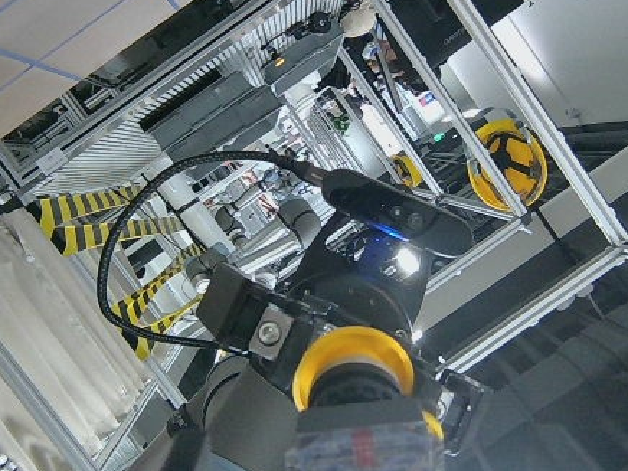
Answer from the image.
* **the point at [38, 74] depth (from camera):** 45 in
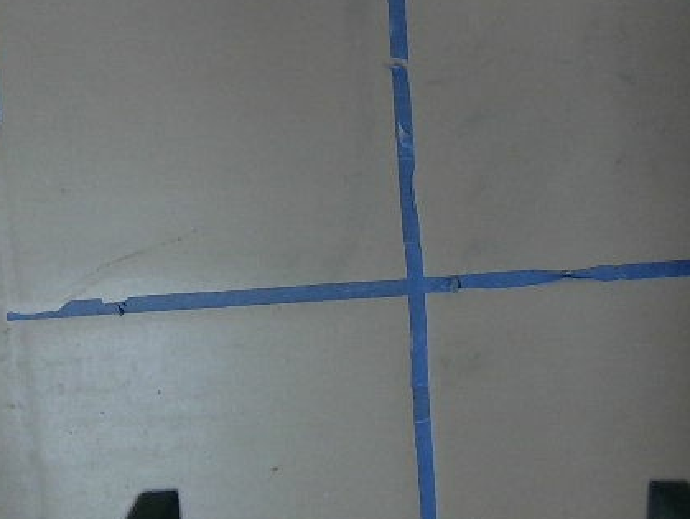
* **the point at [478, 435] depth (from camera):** 19 in
